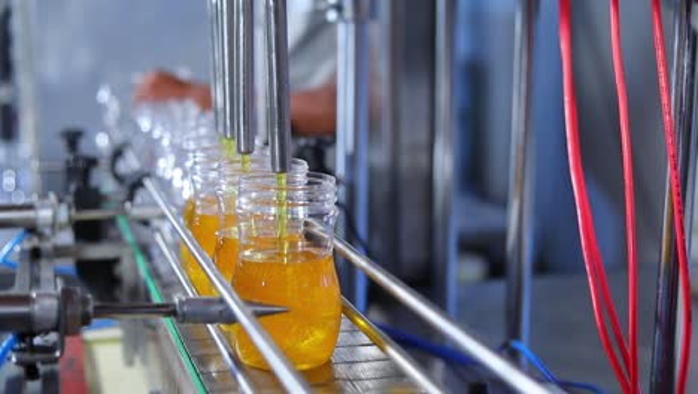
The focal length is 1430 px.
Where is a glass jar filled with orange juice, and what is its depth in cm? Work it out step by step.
Location: (288, 264)
Edge pixels: (282, 175), (297, 367)
Size in the image = √((297 − 282)² + (367 − 175)²) = 193 px
Actual size ≈ 12.6 cm
Distance from the camera = focal length × actual size / size in the image = 1430 × 12.6 / 193 = 93.4 cm
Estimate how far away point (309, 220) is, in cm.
97.7
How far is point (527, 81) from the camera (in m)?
1.305
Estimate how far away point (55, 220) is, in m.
1.349
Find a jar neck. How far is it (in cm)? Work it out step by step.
Location: (288, 194)
Edge pixels: (237, 196), (336, 194)
Size in the image = √((336 − 237)² + (196 − 194)²) = 99 px
Actual size ≈ 6.6 cm
Distance from the camera = focal length × actual size / size in the image = 1430 × 6.6 / 99 = 95.3 cm
